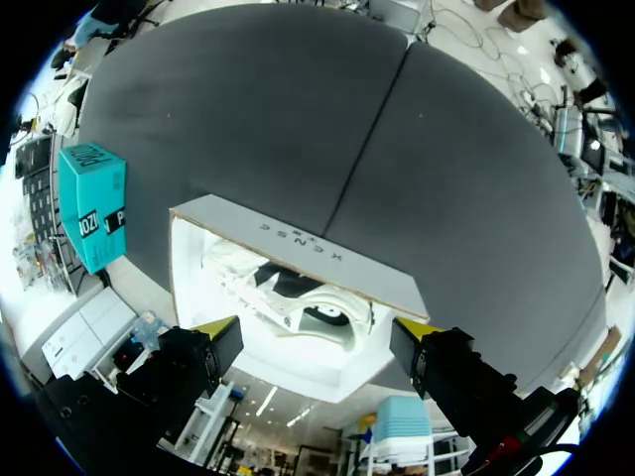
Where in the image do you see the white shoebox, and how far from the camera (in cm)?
(299, 243), 27.8 cm

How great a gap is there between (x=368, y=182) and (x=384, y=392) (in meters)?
2.185

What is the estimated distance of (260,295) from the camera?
27.0 centimetres

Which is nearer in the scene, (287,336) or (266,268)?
(287,336)

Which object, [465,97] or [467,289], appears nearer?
[465,97]

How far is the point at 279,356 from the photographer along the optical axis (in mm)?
416

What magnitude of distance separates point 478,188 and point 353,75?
0.822ft

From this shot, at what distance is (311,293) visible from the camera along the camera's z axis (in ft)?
0.865

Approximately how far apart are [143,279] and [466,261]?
259.3cm

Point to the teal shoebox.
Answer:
[94, 203]

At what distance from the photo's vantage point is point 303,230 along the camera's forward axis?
1.054 ft

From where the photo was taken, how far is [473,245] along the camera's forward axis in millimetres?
279

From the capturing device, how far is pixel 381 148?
257 millimetres

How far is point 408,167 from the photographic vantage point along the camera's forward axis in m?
0.260

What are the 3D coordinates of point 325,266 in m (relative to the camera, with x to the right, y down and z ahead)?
(0.009, 0.028, 0.253)

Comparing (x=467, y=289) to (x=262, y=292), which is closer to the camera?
(x=262, y=292)

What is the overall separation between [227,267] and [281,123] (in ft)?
0.748

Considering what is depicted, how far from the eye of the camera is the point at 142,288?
1753 millimetres

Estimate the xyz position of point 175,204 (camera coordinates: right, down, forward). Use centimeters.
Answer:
(-28.9, -7.8, 34.8)
